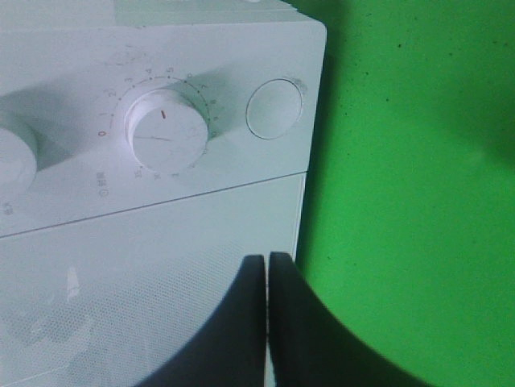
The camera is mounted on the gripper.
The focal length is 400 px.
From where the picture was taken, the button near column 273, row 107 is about 8.5 in away.
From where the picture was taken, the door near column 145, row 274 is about 9.5 in away.
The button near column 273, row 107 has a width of 1.3 in.
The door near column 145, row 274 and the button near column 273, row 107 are 4.9 in apart.
